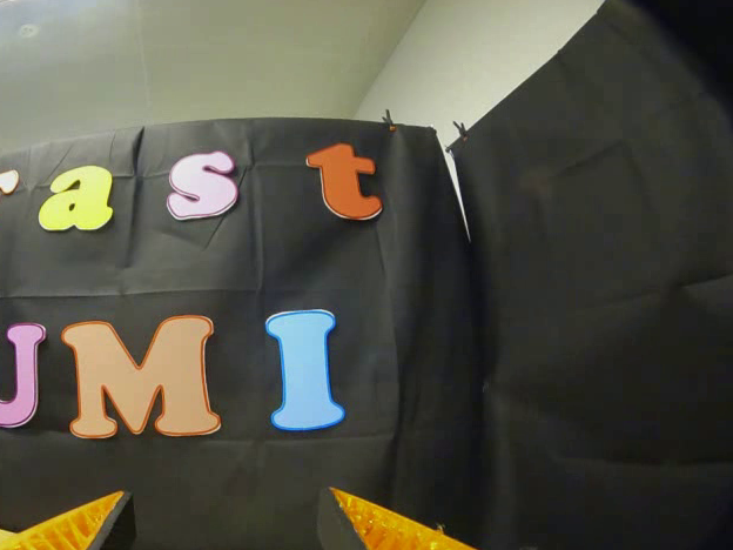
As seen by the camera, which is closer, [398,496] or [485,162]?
[398,496]

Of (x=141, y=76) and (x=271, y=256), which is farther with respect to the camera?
(x=141, y=76)

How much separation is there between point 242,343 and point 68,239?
0.55m

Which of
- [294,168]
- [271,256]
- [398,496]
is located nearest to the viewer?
[398,496]

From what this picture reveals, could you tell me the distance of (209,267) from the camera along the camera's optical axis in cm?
82.6

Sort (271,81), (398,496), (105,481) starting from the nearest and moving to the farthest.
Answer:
(105,481) → (398,496) → (271,81)

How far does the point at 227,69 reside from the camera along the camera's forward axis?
1.73 meters

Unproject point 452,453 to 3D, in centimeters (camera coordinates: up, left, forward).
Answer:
(-43.5, -23.4, 80.8)

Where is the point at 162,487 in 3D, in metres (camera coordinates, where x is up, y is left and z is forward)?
(-0.482, 0.382, 0.586)

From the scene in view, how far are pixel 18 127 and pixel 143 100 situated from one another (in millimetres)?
768

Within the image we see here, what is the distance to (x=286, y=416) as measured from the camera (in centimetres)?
72.2

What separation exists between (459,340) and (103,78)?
2103mm

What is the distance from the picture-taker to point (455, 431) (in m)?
0.83

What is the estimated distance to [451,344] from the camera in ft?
2.96

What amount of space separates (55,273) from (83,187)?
0.31m

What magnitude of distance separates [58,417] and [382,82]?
2.21 metres

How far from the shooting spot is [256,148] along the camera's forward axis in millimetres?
1038

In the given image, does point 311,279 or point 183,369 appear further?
point 311,279

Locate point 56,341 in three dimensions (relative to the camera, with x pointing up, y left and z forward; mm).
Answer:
(-142, 670, 641)

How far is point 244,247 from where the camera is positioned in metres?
0.87

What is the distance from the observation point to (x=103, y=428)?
1.959 feet

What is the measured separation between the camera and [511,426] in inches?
31.82

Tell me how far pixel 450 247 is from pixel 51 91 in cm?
209.0
